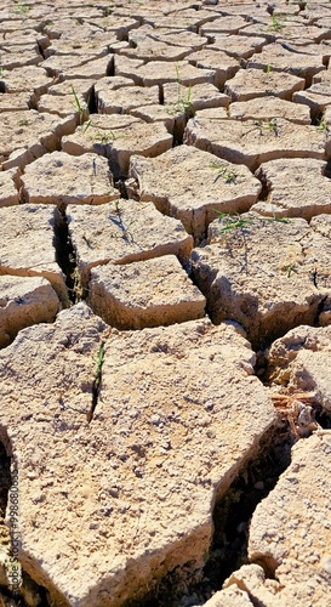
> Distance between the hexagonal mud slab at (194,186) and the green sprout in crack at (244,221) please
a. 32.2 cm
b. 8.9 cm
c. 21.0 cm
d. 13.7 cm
d.
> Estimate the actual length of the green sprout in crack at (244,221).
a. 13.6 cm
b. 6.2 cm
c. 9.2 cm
c.
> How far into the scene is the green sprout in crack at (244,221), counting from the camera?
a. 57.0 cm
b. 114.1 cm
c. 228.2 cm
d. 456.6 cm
b.
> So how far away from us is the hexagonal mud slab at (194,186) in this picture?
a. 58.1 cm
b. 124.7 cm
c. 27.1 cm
b.
